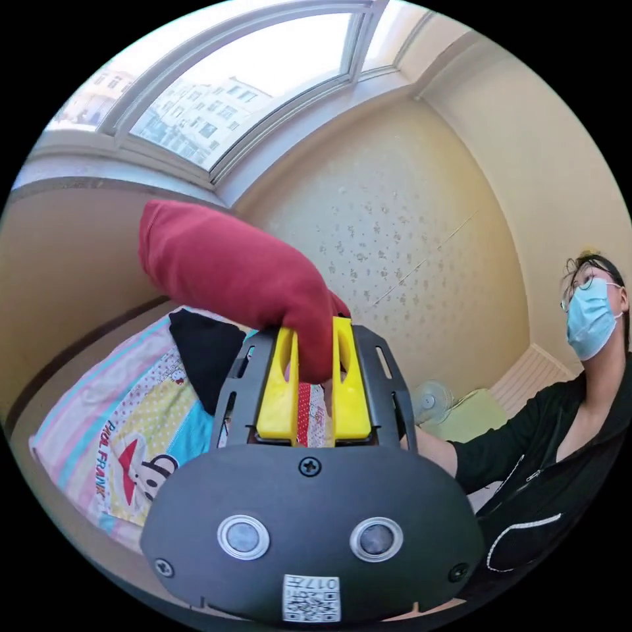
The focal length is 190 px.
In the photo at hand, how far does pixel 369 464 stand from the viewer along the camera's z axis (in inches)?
1.83
